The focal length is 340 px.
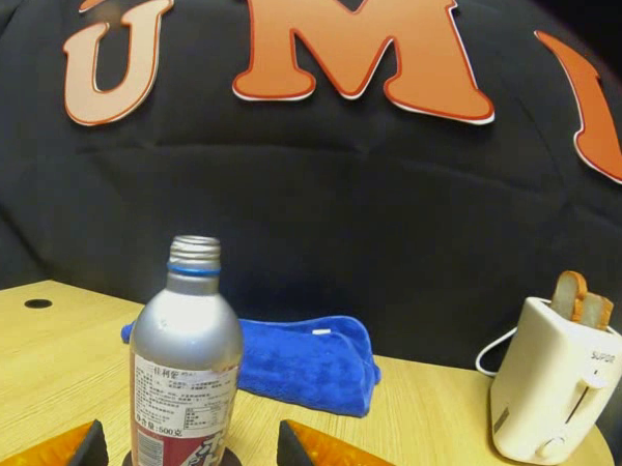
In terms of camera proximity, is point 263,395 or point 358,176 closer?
point 263,395

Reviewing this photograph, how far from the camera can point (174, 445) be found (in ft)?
0.468

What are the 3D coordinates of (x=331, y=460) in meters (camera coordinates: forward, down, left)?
(0.099, 0.093, -0.016)

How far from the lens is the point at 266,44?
443 mm

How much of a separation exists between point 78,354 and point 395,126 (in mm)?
560

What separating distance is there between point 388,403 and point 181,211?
0.450m

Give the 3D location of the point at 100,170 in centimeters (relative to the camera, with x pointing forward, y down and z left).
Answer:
(51.9, -14.9, 37.2)

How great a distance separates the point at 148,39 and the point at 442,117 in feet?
1.675

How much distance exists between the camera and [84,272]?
56.2 centimetres

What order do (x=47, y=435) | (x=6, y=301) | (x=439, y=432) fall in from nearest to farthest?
(x=47, y=435)
(x=439, y=432)
(x=6, y=301)

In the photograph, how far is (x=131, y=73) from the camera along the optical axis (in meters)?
0.485

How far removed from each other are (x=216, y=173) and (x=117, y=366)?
34.7cm

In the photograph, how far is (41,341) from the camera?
0.335m

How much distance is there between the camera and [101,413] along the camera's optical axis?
230mm

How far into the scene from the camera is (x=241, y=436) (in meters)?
0.270

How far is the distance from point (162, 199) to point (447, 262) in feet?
1.509

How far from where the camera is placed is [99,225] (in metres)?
0.538

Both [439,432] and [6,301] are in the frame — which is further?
[6,301]

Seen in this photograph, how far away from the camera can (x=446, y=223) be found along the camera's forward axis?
0.449 m

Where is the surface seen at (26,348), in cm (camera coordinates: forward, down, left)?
(30.5, 17.3, 38.1)

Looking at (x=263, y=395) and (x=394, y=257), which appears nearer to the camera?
(x=263, y=395)

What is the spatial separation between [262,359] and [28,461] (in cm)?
38.6

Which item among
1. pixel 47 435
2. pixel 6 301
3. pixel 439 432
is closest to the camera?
pixel 47 435
